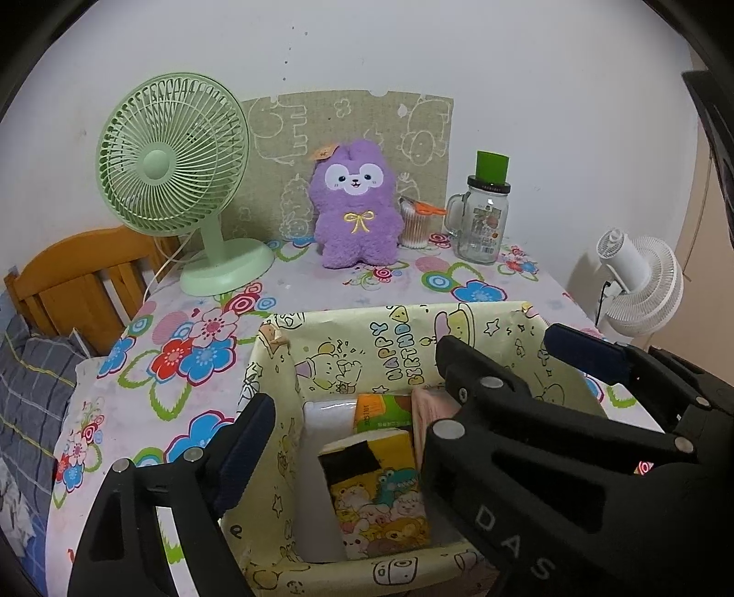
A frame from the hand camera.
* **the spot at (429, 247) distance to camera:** 49.2 centimetres
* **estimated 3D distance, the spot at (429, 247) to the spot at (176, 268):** 48.1 centimetres
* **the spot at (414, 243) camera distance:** 48.2 centimetres
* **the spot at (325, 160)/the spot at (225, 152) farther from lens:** the spot at (325, 160)
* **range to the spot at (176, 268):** 44.4 centimetres
